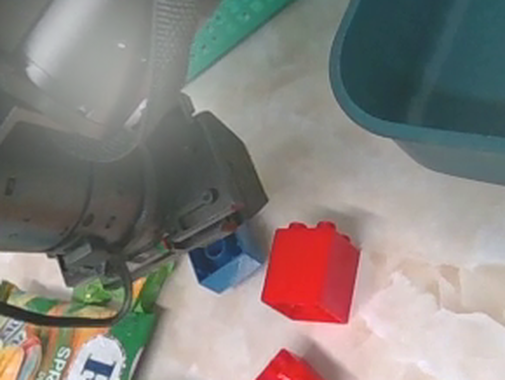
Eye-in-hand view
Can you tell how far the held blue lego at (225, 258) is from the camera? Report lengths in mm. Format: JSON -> {"value_mm": 361}
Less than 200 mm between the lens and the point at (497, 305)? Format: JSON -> {"value": false}
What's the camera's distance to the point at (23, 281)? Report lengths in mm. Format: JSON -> {"value_mm": 490}
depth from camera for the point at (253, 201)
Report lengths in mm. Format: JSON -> {"value_mm": 329}
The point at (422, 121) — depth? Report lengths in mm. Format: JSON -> {"value_mm": 363}
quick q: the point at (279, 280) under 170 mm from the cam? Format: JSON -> {"value": false}
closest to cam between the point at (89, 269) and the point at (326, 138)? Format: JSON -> {"value": "point at (89, 269)"}
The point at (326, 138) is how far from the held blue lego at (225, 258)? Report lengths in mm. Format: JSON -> {"value_mm": 91}
